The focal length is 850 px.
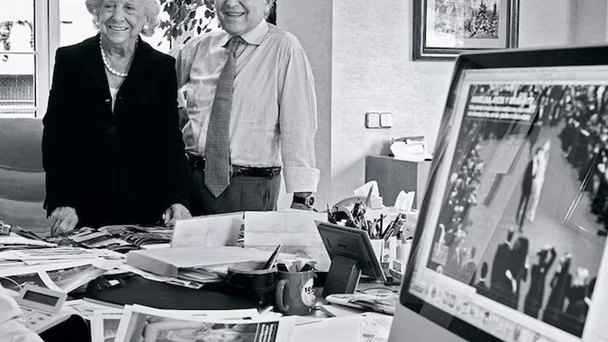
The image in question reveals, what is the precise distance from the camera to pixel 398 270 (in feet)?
6.24

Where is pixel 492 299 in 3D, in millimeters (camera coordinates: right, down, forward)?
(198, 136, 907)

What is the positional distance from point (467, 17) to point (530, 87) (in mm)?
4538

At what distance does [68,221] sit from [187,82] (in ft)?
3.02

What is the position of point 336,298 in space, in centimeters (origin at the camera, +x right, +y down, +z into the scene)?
(6, 25, 164)

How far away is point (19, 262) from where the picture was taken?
190cm

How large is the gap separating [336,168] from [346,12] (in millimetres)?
893

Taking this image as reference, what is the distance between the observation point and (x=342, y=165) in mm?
4891

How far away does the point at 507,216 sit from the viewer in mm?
917

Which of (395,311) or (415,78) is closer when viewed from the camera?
(395,311)

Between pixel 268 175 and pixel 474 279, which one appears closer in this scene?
pixel 474 279

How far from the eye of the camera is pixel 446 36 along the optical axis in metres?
5.26

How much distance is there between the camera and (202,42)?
3.29 metres

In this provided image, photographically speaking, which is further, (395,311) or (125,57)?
(125,57)

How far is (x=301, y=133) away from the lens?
3149 millimetres

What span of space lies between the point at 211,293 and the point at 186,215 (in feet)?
3.20

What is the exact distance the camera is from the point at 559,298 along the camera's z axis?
81 cm

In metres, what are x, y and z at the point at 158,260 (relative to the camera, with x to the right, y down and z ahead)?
(-0.31, 0.19, 1.78)

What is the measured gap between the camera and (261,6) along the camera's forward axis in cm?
315

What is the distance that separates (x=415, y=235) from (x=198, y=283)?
0.74 meters

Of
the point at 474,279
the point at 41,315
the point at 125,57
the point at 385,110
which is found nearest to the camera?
the point at 474,279

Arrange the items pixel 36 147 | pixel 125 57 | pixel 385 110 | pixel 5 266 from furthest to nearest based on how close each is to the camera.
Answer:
pixel 385 110
pixel 36 147
pixel 125 57
pixel 5 266

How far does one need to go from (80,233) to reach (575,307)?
182 cm
